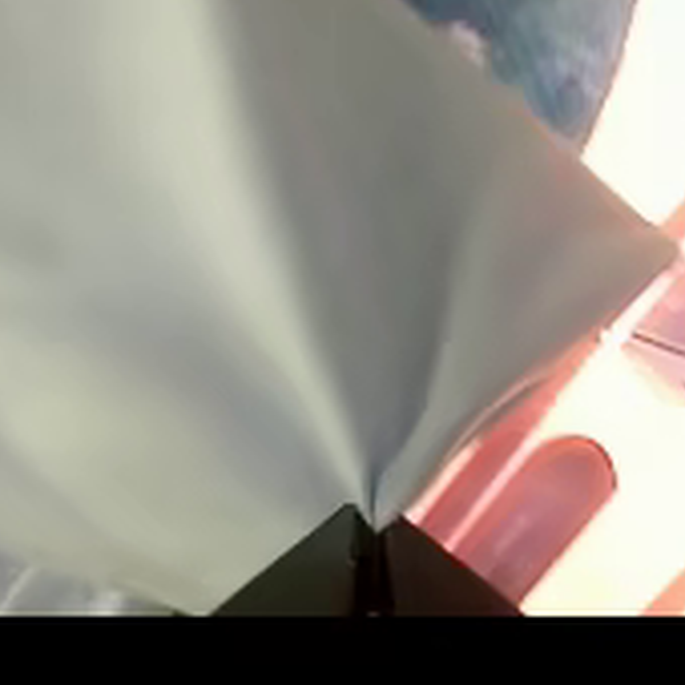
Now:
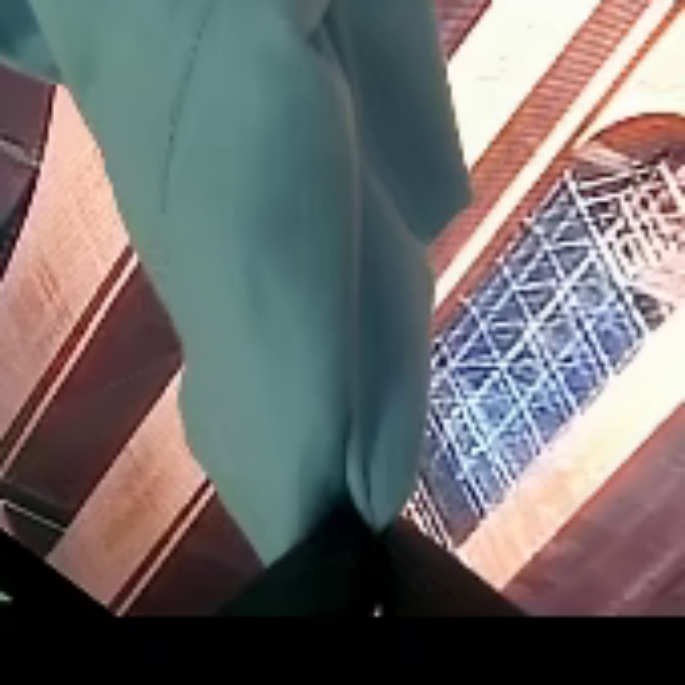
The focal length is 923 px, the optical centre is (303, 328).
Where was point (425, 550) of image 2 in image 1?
on the gripper
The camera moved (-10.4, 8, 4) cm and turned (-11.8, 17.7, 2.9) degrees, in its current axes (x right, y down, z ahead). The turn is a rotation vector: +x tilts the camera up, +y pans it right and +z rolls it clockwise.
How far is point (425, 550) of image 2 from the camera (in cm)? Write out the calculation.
Same point in image 1: it moves with the camera, so can't triangulate
Estimated depth: about 14.0 cm
